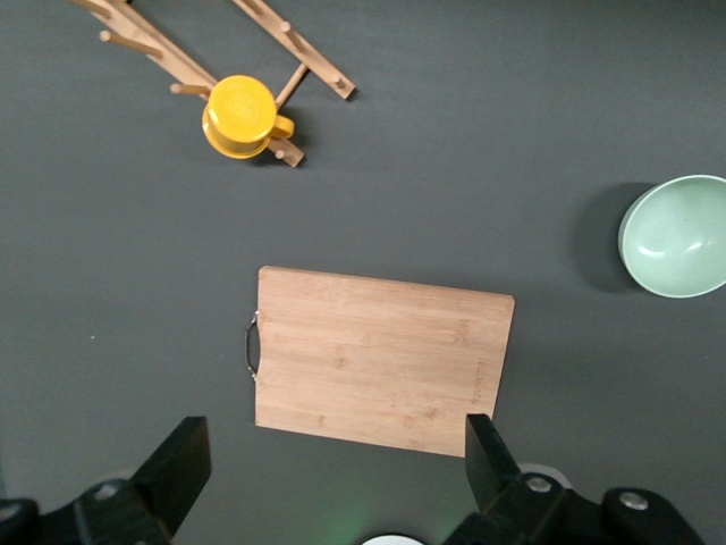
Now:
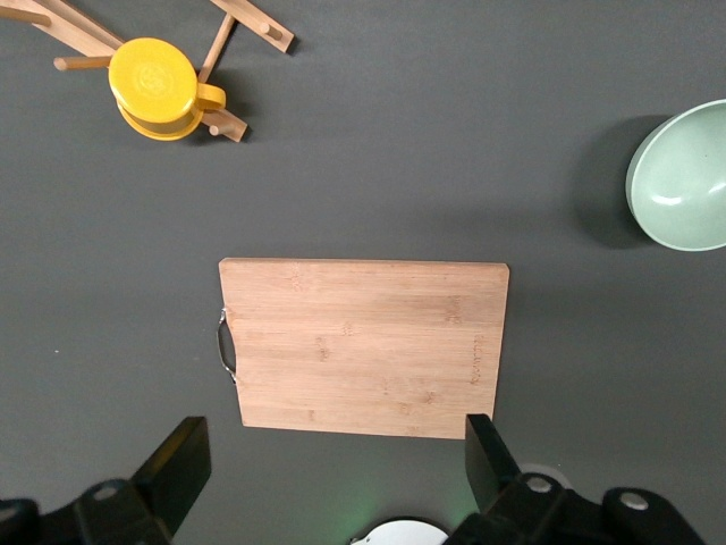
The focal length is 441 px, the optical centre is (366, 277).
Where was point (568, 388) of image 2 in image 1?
[559, 417]
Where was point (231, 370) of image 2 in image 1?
[253, 370]
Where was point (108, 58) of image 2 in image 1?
[203, 87]
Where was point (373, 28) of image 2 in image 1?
[420, 88]
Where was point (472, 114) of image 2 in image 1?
[494, 165]
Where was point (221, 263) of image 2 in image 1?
[261, 270]
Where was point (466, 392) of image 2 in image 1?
[466, 410]
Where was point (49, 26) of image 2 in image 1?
[160, 58]
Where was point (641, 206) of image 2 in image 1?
[631, 256]
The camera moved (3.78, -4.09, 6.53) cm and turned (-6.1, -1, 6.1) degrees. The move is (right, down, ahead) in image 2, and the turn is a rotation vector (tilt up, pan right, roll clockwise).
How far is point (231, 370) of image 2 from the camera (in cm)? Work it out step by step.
Match in image 1: (253, 370)
Lens distortion: small
Corrected for the turn = (253, 370) rotated by (6.1, 1, -6.1) degrees = (271, 332)
Disparity in x = 271 - 231 = 40 px
Pixels from centre = 271 - 366 = -95 px
Depth = (focal length * move right - pixels from centre * move ahead) / disparity = (441 * 3.78 - (-95) * 6.53) / 40 = (1666.98 - (-620.35)) / 40 = 2287.33 / 40 = 57.2 cm
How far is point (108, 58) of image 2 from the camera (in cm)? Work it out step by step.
Match in image 1: (203, 87)
Lens distortion: small
Corrected for the turn = (203, 87) rotated by (6.1, 1, -6.1) degrees = (181, 49)
Disparity in x = 181 - 108 = 73 px
Pixels from centre = 181 - 366 = -185 px
Depth = (focal length * move right - pixels from centre * move ahead) / disparity = (441 * 3.78 - (-185) * 6.53) / 73 = (1666.98 - (-1208.05)) / 73 = 2875.03 / 73 = 39.4 cm
